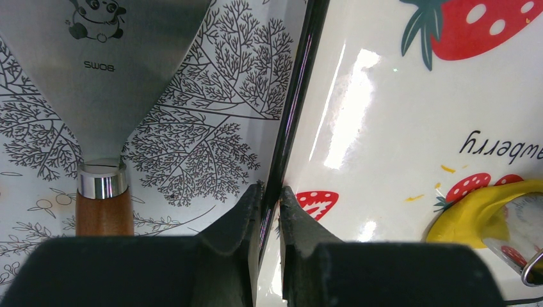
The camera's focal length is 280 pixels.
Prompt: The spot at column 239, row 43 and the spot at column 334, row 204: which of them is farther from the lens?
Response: The spot at column 334, row 204

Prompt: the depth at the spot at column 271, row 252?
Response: 178 millimetres

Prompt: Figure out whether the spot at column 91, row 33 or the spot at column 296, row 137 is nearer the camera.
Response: The spot at column 91, row 33

